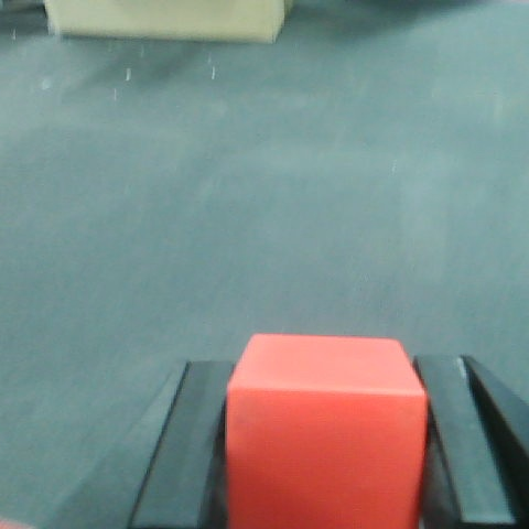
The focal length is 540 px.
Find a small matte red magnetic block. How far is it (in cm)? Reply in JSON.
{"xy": [328, 410], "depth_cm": 9.4}
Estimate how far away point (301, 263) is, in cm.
53.6
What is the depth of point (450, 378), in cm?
10.4
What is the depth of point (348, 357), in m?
0.108
